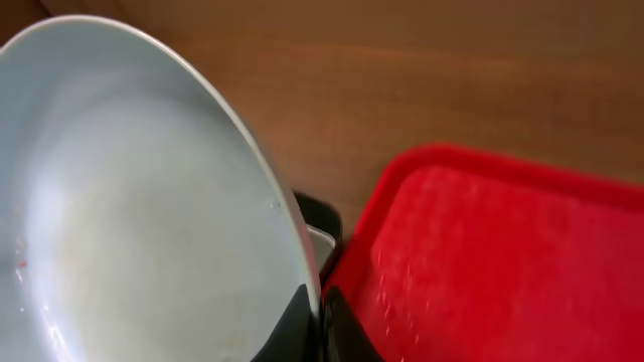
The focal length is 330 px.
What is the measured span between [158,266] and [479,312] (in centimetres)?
19.9

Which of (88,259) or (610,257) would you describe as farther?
(610,257)

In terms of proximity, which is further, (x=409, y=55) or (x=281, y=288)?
(x=409, y=55)

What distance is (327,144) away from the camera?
34.2 centimetres

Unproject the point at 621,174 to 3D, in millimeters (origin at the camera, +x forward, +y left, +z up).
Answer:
(257, -240, 4)

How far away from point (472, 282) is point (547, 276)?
0.049 meters

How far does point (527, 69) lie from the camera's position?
352 mm

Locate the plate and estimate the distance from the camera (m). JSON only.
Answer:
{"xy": [131, 201], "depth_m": 0.121}

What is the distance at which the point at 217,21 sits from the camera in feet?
1.732

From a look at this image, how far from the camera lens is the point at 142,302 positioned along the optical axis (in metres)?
0.123

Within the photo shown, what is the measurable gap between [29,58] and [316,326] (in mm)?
130

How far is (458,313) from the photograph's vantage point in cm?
21.7

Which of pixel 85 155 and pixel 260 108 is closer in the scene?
pixel 85 155

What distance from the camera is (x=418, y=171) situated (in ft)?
0.951

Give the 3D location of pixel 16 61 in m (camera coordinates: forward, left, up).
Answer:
(0.113, 0.105, 0.041)

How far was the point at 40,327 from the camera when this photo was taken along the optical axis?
13.7cm

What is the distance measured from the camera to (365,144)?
13.03 inches

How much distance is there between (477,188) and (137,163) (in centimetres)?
25.0
